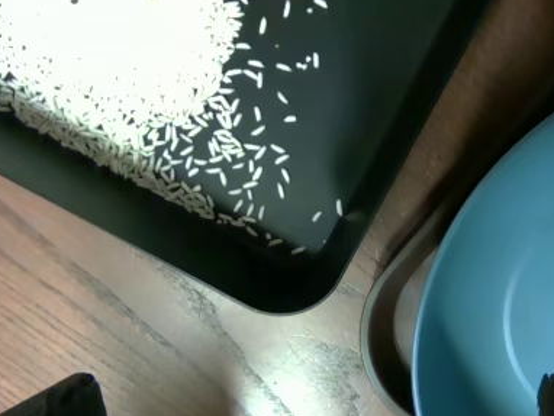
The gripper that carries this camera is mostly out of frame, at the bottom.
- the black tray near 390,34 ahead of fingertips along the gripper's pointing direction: 5.1 in.
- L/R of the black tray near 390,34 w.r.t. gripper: Right.
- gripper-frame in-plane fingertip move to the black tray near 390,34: Right 1.1 in; up 2.4 in.
